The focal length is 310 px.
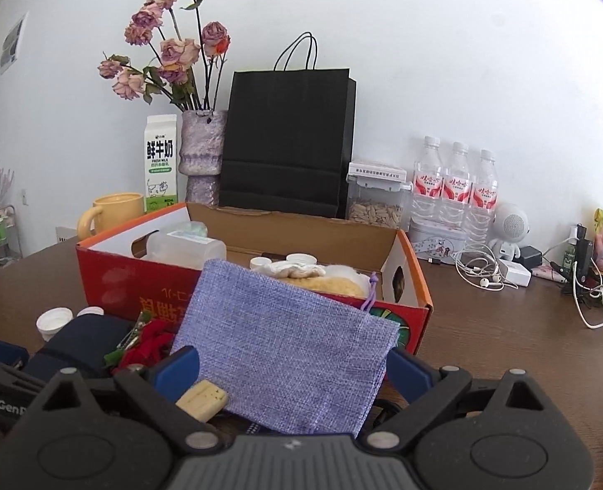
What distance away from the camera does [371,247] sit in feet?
1.39

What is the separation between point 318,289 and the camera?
24.4cm

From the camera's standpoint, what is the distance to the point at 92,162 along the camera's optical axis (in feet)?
2.97

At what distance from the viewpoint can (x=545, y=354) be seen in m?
0.26

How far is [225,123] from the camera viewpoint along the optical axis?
62.1 cm

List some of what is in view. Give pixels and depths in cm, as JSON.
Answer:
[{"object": "purple cloth pouch", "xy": [290, 351], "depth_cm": 17.5}]

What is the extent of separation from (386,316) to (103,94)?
112.6 cm

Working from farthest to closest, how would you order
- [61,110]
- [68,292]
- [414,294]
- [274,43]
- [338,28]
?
[61,110] → [274,43] → [338,28] → [68,292] → [414,294]

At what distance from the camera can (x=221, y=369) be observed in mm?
177

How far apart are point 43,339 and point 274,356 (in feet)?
0.78

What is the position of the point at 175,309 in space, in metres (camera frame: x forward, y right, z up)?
(0.243, -0.108, -0.053)

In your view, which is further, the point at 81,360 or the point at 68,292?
the point at 68,292

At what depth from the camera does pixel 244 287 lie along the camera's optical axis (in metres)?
0.19

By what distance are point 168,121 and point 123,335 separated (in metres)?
0.56

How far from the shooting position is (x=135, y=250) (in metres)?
0.35

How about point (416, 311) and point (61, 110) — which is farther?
point (61, 110)

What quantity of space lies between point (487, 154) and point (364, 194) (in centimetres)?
28.3

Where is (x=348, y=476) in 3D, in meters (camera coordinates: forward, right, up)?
(0.042, 0.009, -0.040)
